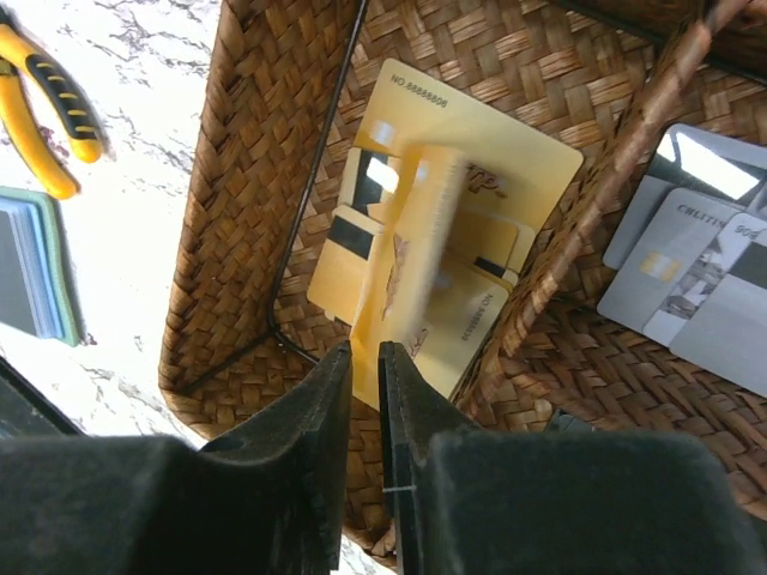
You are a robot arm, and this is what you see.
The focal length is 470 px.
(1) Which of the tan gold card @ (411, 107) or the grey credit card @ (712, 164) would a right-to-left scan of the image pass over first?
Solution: The grey credit card.
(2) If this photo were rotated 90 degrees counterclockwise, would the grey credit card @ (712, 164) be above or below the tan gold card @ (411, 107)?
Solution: Above.
